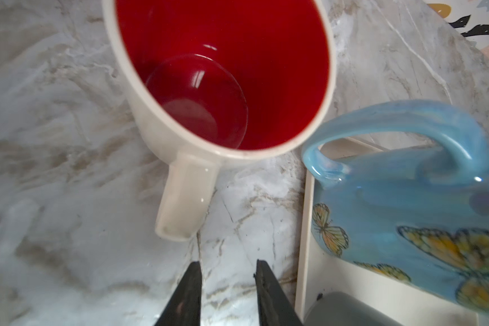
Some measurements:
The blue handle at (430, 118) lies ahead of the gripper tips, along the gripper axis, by 15 millimetres.
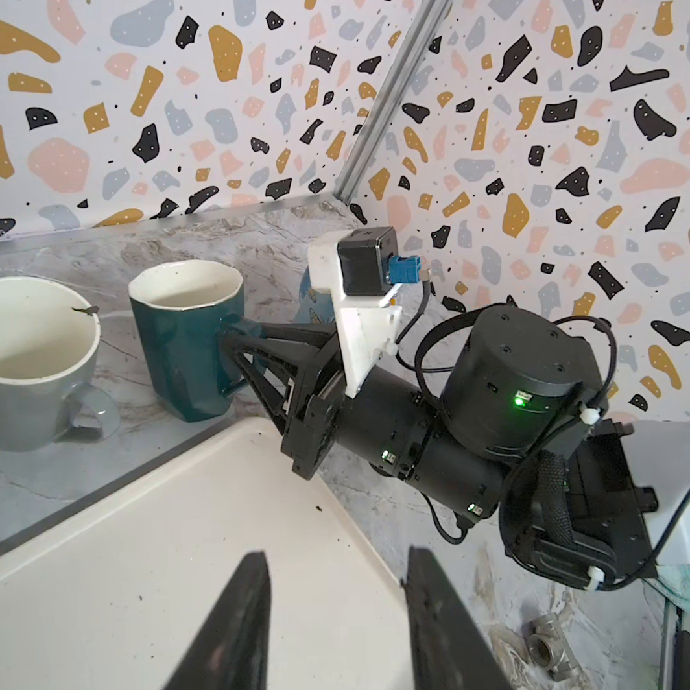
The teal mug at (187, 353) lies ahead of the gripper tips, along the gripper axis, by 224 millimetres.
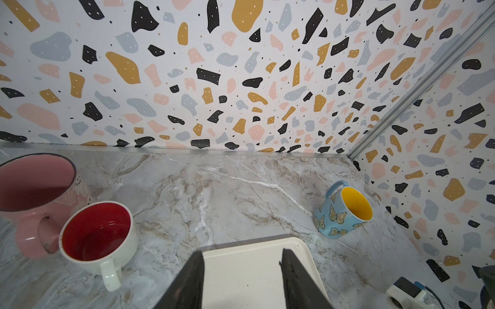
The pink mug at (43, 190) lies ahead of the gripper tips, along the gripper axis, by 162 millimetres.
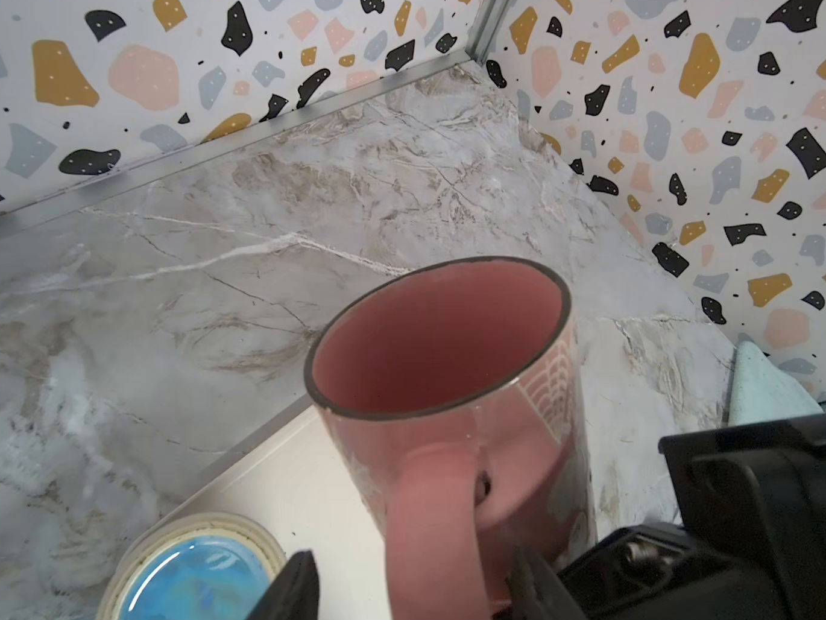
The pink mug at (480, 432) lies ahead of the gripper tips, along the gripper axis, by 11 millimetres.
